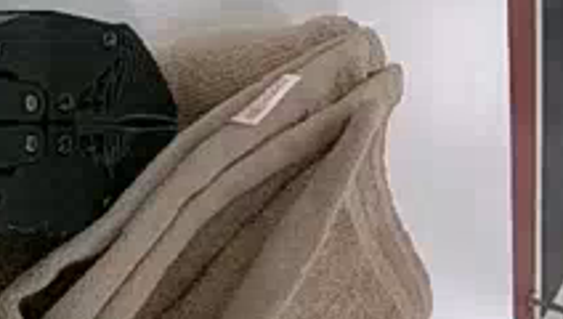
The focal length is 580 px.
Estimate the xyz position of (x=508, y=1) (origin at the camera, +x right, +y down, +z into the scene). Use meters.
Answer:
(1.040, -0.724, 2.483)

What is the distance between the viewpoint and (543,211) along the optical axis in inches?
130.37

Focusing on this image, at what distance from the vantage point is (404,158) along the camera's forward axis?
14.34 inches

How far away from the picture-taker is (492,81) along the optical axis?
441 millimetres

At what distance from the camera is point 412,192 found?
0.377 meters

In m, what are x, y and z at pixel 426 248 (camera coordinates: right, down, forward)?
(0.103, 0.063, 0.403)

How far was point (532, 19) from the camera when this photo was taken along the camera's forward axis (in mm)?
2719

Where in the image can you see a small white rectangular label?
[266, 97]

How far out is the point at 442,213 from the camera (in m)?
0.413

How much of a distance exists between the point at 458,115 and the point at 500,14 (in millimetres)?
97

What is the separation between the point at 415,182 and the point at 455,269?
0.106 metres

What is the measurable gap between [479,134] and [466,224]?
0.237 ft

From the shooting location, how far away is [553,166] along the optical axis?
10.958 feet

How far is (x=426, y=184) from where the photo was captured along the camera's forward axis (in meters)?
0.389
